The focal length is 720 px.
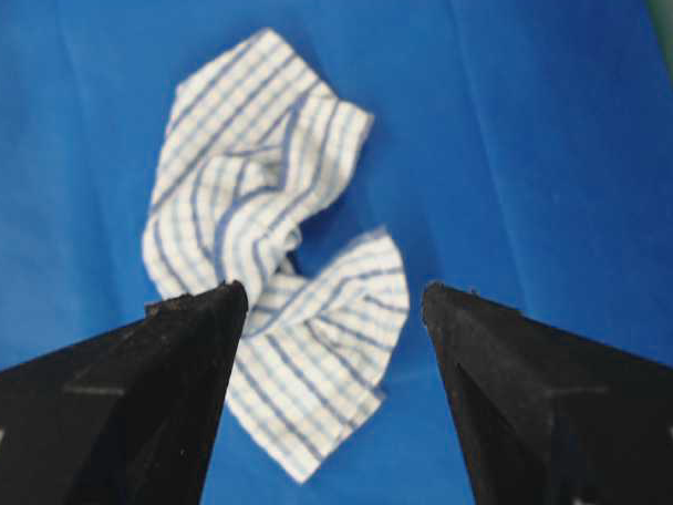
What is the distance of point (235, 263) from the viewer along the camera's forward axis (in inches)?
18.86

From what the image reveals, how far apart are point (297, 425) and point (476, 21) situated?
32.5 cm

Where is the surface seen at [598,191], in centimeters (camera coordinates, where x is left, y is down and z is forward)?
(-19.1, -4.5, 52.7)

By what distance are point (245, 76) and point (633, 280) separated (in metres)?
0.31

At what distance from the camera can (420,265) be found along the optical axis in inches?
19.92

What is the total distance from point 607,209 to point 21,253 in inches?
16.23

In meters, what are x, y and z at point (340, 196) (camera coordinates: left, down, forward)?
(-0.003, -0.040, 0.511)

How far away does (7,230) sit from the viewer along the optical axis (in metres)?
0.49

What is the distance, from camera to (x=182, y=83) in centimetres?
51.1

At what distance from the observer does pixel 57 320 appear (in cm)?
47.8

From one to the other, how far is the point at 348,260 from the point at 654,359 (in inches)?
8.97

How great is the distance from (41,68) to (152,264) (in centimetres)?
16.4

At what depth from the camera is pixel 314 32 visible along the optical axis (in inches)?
21.02

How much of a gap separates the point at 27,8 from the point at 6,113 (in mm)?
81

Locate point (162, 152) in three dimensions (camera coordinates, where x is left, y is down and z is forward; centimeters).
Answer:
(12.2, -7.0, 50.3)

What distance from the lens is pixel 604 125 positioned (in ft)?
1.76

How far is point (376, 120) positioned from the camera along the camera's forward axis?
20.65 inches

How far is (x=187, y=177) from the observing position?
498mm
